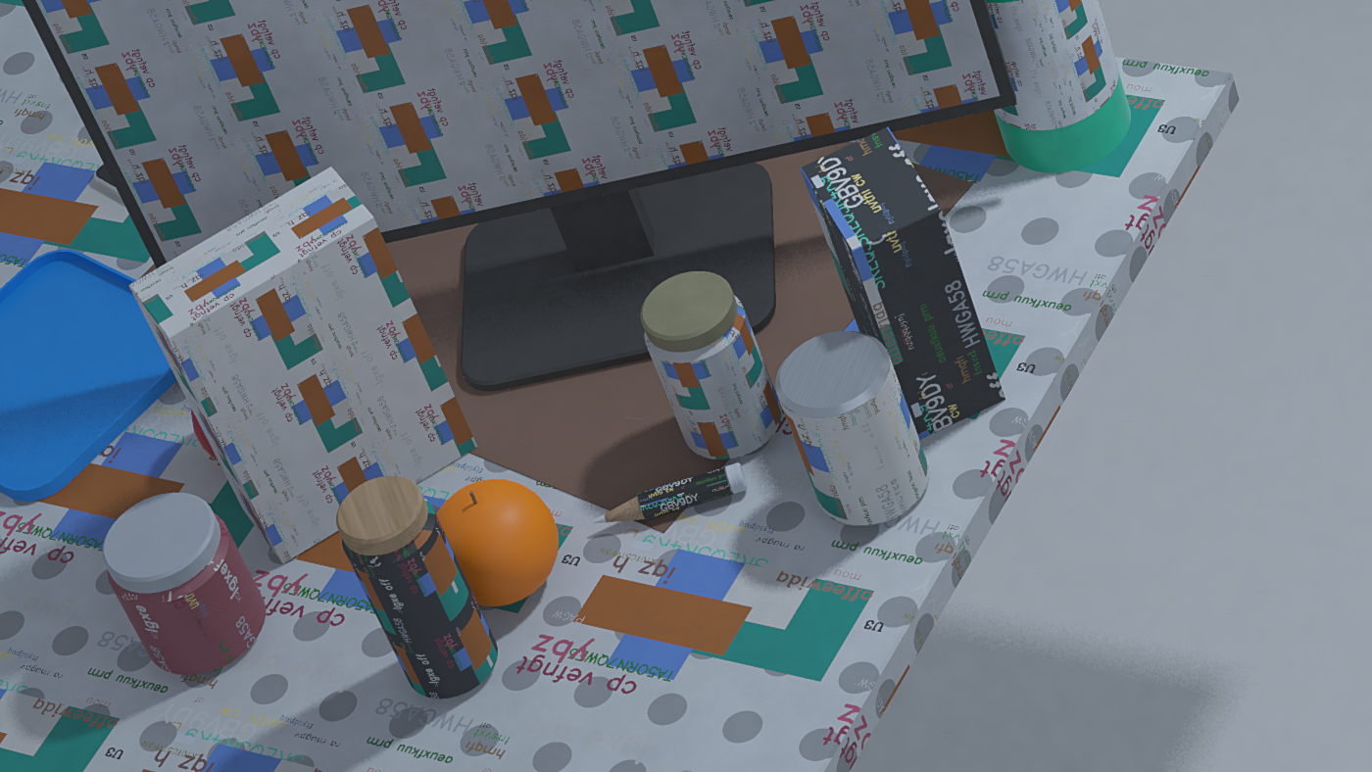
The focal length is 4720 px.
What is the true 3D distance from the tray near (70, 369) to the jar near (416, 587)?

around 0.50 m

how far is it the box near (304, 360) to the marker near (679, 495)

around 0.26 m

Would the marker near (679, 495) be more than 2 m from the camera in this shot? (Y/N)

Y

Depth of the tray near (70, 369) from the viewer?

around 3.31 m

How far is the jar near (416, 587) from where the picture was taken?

around 2.91 m

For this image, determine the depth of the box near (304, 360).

around 3.03 m

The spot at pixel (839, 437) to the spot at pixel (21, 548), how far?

around 0.62 m

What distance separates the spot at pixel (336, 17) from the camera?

around 3.05 m

